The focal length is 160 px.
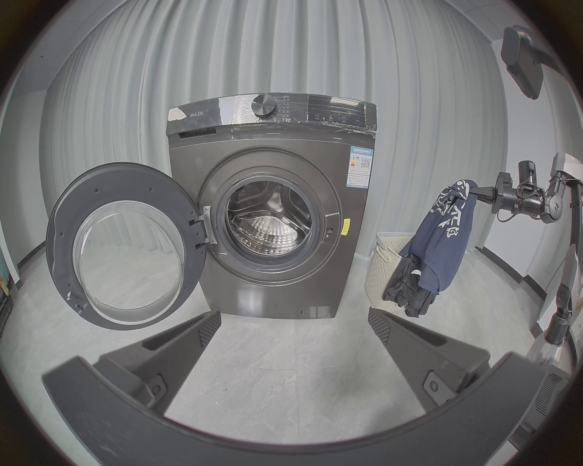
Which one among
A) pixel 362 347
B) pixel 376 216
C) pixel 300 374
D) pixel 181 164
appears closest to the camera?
pixel 181 164

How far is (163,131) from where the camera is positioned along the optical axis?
2.375 ft

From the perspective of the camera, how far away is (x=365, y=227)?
1.081 m

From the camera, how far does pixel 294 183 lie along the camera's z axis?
0.413 m

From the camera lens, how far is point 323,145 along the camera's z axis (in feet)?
1.194

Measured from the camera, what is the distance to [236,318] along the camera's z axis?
663mm

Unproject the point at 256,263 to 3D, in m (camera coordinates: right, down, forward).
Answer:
(-0.119, 0.106, 0.536)

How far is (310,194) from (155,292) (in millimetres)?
535

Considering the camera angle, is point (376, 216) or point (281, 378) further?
point (376, 216)

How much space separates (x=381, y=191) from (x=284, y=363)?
1.082 metres

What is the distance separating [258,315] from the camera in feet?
2.144

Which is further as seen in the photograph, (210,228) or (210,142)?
(210,228)

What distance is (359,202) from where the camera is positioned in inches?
16.88

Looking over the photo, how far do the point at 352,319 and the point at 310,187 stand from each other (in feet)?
2.126

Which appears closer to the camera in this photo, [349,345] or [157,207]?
[157,207]

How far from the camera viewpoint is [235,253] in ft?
1.703

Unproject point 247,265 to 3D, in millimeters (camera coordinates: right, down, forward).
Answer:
(-153, 113, 534)

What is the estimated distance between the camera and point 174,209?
13.74 inches

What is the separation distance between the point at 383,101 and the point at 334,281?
1088 millimetres

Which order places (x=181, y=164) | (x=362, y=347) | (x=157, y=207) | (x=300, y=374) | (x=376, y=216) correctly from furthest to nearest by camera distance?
(x=376, y=216)
(x=362, y=347)
(x=300, y=374)
(x=181, y=164)
(x=157, y=207)

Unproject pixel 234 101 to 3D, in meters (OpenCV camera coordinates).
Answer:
(-0.143, -0.333, 0.314)

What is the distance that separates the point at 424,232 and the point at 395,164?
72.9cm

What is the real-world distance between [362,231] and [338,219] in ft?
2.466
